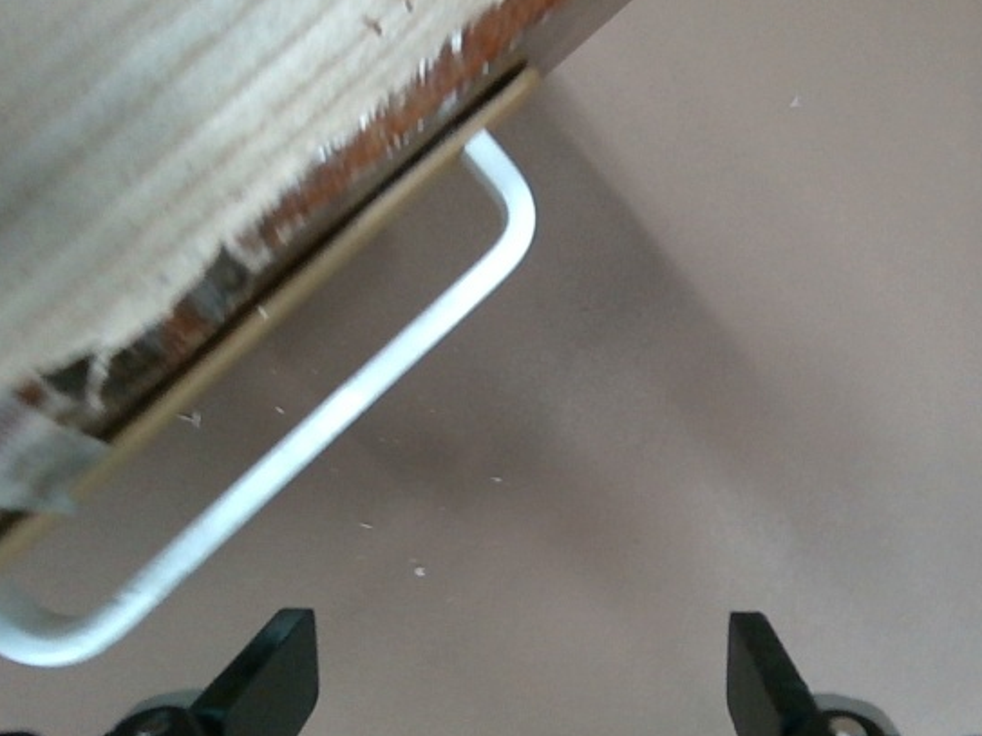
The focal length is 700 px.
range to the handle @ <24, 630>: 16.4 cm
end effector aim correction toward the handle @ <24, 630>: left: 11.7 cm, up: 0.4 cm
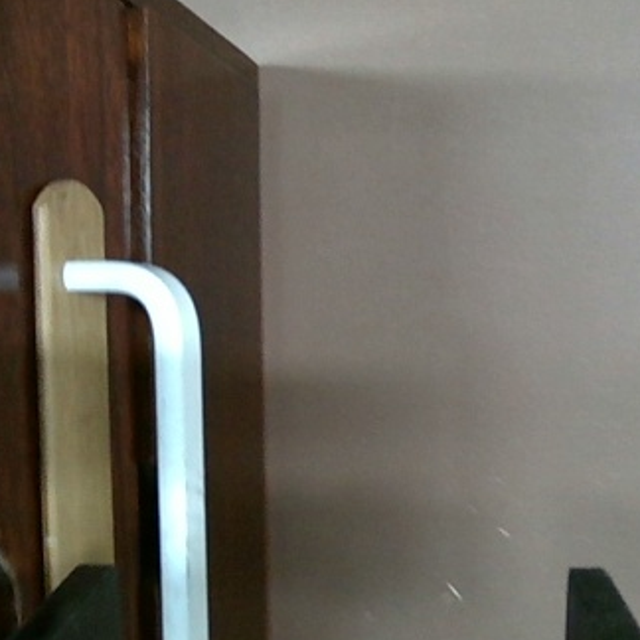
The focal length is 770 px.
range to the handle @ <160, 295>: 18.7 cm
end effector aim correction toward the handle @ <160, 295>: left: 4.5 cm, up: 6.6 cm
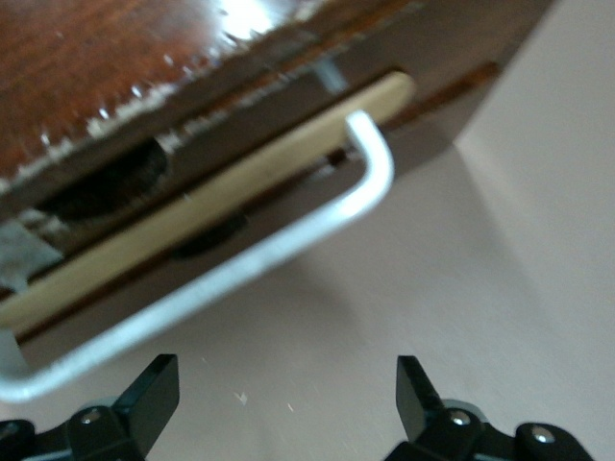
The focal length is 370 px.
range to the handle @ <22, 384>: 12.6 cm
